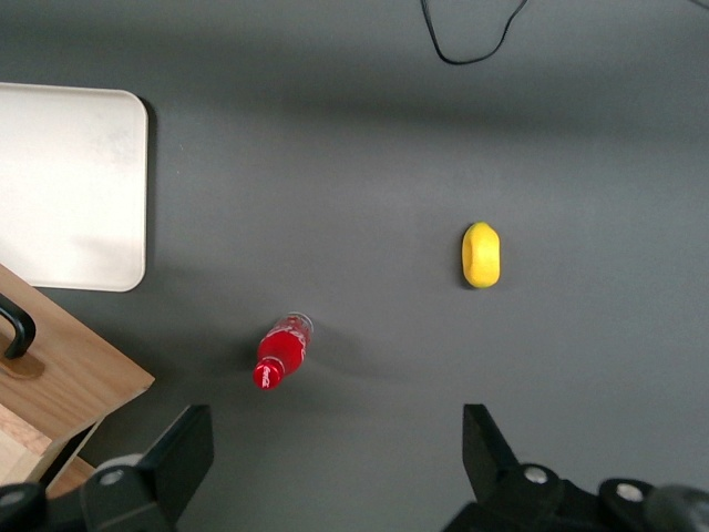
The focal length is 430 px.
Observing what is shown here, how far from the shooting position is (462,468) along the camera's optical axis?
61.9 centimetres

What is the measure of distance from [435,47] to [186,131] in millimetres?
353

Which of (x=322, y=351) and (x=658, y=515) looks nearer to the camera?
(x=658, y=515)

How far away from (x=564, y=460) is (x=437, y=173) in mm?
457

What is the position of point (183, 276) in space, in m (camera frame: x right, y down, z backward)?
(-0.245, 0.014, -0.593)

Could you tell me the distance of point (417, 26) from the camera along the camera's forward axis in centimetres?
56.4

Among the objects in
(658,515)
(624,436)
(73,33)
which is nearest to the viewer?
(658,515)

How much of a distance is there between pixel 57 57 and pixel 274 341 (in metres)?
0.48

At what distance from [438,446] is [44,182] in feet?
2.17

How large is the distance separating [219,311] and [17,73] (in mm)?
414

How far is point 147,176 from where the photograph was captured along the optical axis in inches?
22.79

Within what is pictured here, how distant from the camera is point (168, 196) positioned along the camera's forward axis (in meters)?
0.58

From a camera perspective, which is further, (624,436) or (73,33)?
(624,436)

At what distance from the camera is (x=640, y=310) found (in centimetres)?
60.2

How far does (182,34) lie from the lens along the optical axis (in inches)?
22.12

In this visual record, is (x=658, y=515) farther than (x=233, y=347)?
No

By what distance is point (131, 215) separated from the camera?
0.58m

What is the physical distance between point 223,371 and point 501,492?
56.8 cm

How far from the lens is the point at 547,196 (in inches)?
23.07

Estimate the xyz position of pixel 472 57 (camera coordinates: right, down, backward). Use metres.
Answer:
(0.151, -0.281, -0.569)

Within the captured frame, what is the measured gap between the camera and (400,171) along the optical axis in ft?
1.91

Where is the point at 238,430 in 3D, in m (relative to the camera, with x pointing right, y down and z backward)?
(-0.174, 0.237, -0.613)

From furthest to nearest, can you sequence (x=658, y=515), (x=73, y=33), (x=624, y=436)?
(x=624, y=436)
(x=73, y=33)
(x=658, y=515)
